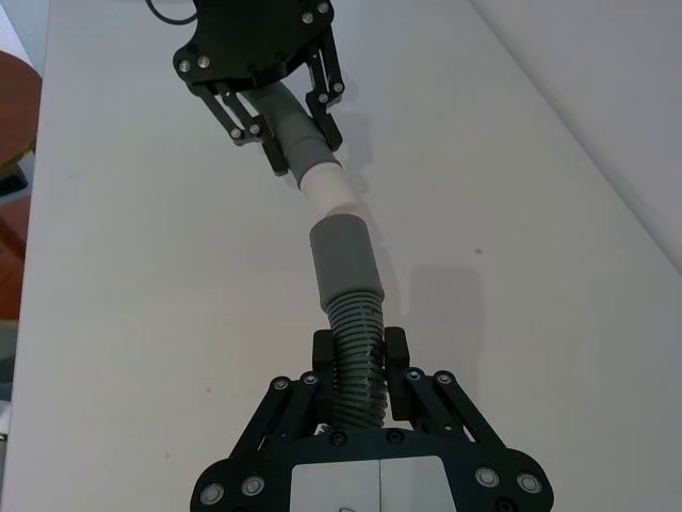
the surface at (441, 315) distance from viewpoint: 29.5 cm.
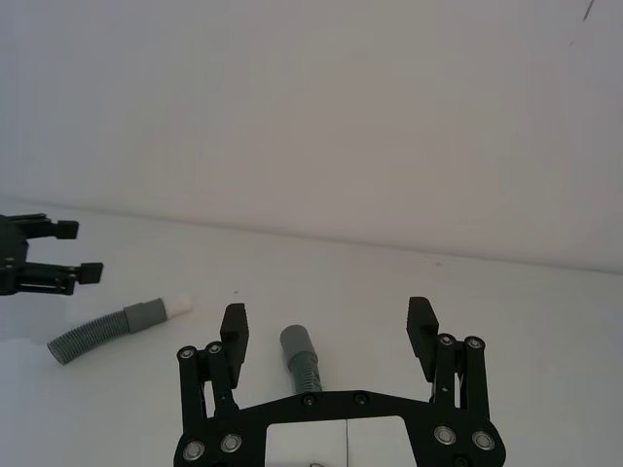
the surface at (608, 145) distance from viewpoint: 40.9 cm.
